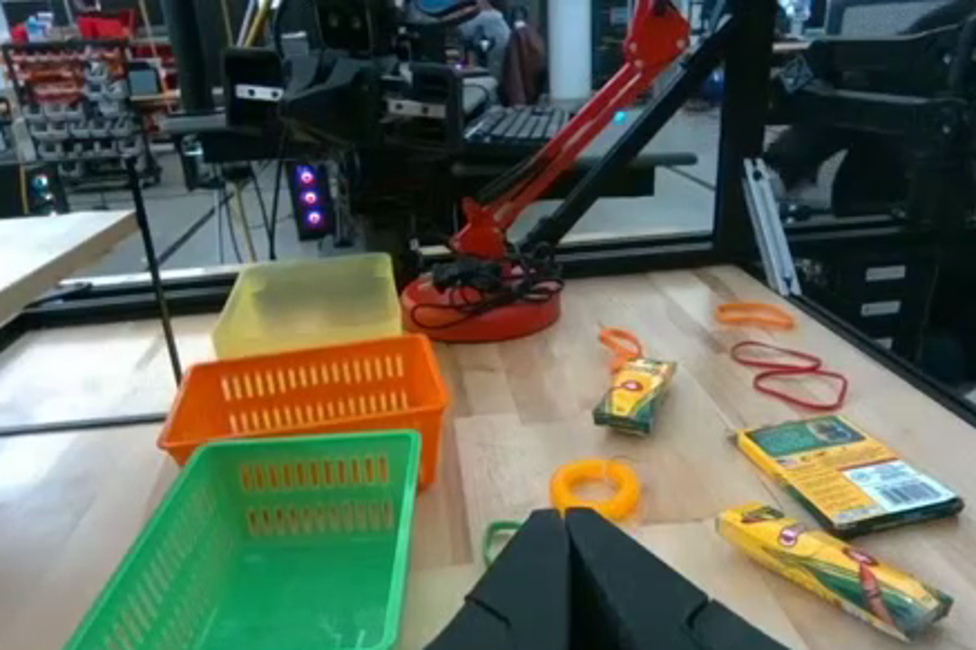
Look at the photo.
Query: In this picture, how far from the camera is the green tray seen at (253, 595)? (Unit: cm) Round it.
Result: 35 centimetres
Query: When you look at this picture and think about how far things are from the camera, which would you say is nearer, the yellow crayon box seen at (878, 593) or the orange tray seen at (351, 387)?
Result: the yellow crayon box
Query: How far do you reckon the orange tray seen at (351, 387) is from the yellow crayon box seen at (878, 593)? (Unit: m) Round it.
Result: 0.33 metres
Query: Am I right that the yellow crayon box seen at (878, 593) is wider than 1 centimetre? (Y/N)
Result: Y
